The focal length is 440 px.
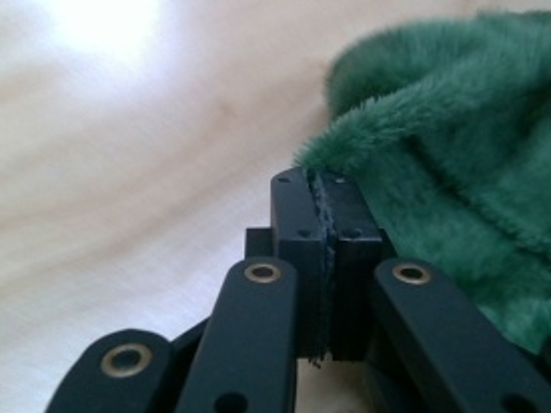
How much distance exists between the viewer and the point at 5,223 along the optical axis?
4.92 inches

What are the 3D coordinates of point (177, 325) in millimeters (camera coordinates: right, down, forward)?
(-27, 32, 118)

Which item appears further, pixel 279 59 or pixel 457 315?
pixel 279 59

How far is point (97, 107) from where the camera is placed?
0.490 ft

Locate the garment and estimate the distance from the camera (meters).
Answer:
(521, 177), 0.138 meters

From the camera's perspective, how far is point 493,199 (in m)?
0.119

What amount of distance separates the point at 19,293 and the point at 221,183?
2.58 inches

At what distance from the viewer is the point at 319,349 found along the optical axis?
0.283ft

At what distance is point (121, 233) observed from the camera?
0.128m

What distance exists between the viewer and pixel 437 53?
12.6cm

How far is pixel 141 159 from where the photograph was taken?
141 mm

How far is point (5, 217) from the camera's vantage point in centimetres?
12.6

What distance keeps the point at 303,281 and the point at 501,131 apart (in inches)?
3.82

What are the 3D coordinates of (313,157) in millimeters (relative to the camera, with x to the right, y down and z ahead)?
(10, -13, 114)

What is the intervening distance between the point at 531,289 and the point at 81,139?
138 millimetres

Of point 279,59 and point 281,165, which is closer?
point 281,165

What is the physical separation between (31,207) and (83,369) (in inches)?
3.51

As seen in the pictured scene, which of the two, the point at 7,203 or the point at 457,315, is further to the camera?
the point at 7,203
